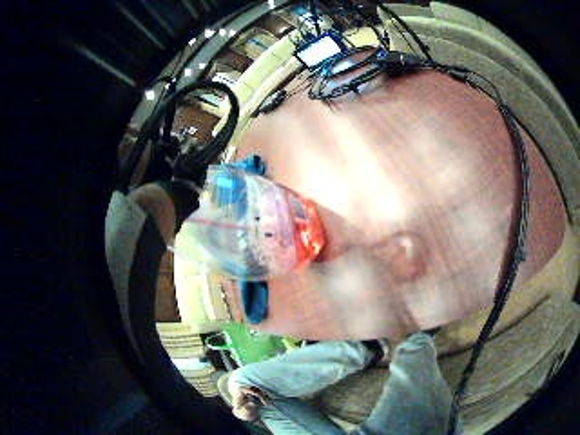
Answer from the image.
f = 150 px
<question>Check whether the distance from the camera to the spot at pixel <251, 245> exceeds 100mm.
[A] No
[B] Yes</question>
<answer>A</answer>
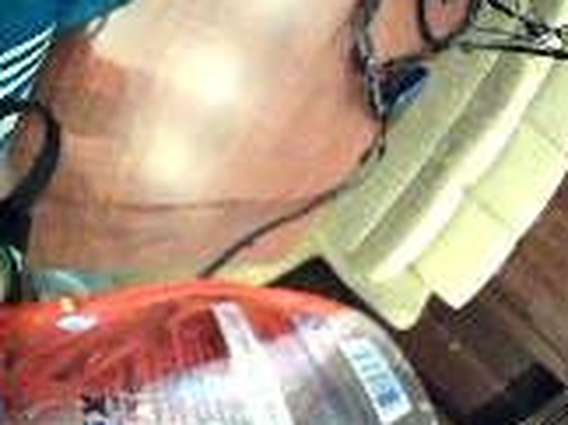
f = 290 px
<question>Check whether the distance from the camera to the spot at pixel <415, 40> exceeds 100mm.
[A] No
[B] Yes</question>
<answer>B</answer>
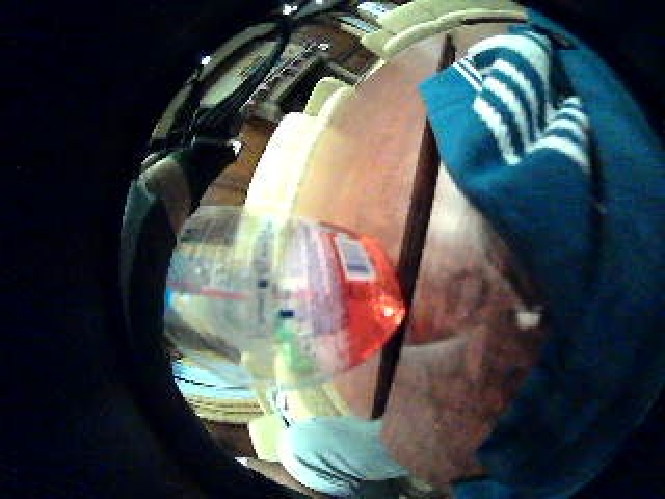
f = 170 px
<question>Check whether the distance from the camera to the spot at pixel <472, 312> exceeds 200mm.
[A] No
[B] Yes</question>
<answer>A</answer>
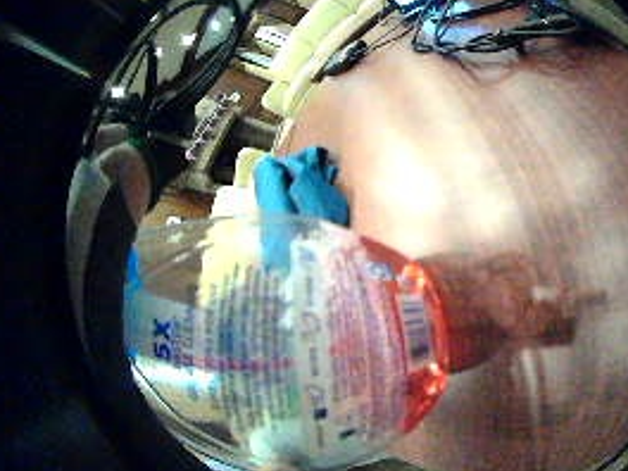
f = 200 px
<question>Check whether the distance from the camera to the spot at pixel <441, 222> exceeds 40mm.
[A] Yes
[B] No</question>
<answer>A</answer>
